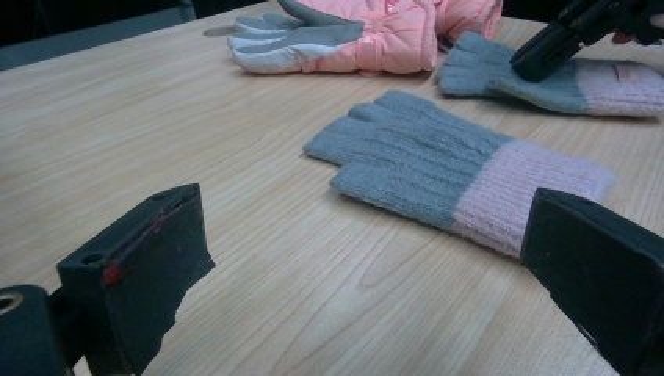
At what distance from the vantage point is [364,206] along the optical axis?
0.600ft

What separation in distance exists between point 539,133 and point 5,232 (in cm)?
32.4

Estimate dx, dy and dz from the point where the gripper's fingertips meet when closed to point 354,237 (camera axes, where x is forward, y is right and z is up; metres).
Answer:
(0.053, 0.001, -0.016)

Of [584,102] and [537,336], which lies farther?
[584,102]

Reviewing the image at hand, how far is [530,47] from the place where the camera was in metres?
0.261

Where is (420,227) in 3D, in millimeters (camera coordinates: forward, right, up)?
(169, 44, -20)

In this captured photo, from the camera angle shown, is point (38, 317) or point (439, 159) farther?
point (439, 159)

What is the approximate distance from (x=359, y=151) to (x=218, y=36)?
32.7 centimetres

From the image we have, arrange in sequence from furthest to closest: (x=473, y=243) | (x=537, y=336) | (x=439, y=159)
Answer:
(x=439, y=159) > (x=473, y=243) > (x=537, y=336)

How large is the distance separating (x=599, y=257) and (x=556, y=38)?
0.244m

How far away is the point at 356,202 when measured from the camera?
0.185m

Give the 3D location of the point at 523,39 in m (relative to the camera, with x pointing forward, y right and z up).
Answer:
(0.369, 0.210, 0.163)

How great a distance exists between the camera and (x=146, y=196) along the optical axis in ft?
0.648

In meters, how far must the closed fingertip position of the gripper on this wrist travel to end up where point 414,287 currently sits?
0.052

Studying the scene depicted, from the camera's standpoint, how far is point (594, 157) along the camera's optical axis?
0.206 meters

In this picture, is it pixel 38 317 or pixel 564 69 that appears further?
pixel 564 69

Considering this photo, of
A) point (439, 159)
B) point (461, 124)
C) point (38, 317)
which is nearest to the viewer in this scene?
point (38, 317)

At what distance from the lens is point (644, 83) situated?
0.796ft

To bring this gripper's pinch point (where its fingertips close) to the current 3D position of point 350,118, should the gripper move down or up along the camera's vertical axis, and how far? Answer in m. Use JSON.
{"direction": "up", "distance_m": 0.056}

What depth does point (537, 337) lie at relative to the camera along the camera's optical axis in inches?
4.92

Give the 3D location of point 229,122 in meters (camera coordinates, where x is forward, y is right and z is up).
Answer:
(0.260, -0.079, 0.050)

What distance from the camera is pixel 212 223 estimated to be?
178 mm

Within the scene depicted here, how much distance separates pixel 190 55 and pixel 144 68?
0.167 ft

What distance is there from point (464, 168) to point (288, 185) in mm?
98

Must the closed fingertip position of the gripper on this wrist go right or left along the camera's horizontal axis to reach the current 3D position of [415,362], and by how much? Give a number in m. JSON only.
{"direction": "right", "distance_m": 0.020}

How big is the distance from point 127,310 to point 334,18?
318mm

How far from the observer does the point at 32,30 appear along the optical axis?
1.242 m
